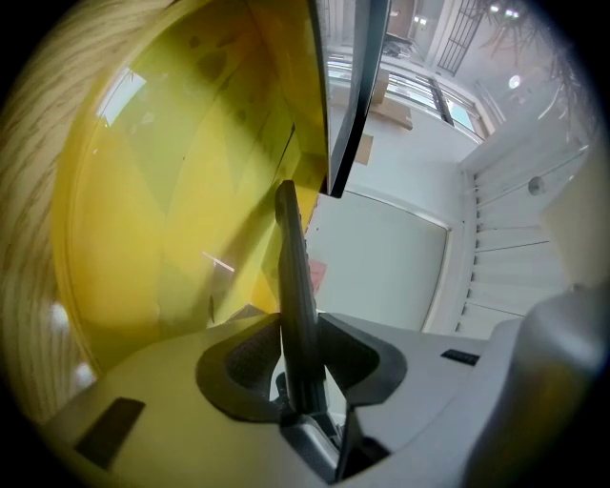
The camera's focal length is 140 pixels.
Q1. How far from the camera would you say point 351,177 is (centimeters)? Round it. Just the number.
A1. 172

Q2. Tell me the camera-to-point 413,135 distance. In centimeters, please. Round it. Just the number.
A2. 168

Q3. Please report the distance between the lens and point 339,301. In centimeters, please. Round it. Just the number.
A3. 171

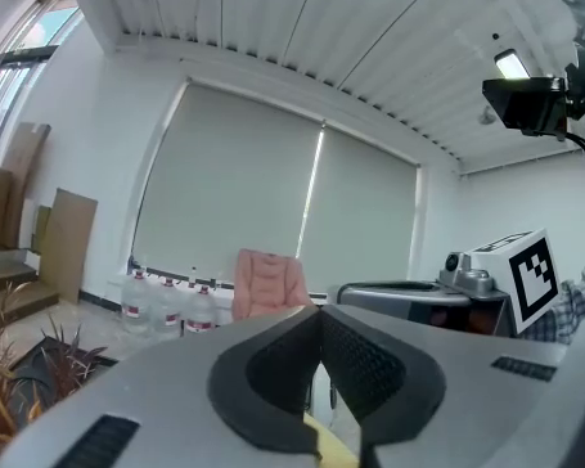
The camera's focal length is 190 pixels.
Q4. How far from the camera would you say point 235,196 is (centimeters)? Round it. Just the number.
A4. 191

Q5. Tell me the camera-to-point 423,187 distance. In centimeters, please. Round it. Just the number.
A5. 239

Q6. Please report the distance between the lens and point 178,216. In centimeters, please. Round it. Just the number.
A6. 179

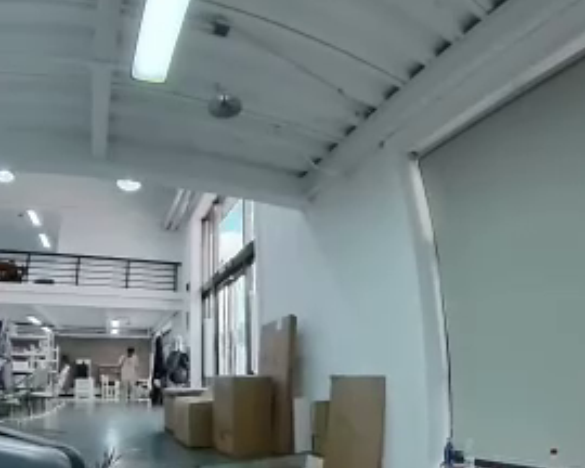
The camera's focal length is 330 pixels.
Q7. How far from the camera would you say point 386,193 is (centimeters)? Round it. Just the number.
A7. 240

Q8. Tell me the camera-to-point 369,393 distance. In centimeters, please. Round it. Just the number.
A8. 211

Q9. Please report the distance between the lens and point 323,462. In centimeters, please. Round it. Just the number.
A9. 217

